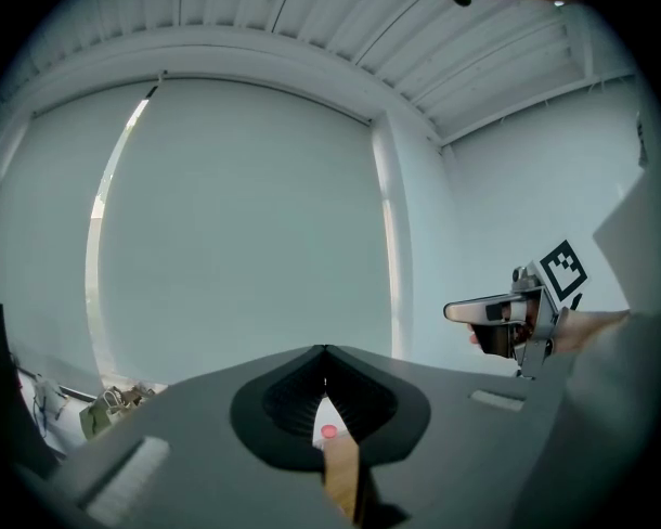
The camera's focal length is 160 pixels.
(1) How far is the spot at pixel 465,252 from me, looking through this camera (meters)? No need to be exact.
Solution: 1.43
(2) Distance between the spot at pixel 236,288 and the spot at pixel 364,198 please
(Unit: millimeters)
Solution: 934
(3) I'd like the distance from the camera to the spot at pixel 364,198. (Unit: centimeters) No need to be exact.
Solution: 105
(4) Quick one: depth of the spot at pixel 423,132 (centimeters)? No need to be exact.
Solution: 136
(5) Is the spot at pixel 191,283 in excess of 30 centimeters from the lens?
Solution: Yes.
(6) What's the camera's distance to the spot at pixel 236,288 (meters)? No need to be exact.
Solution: 0.67
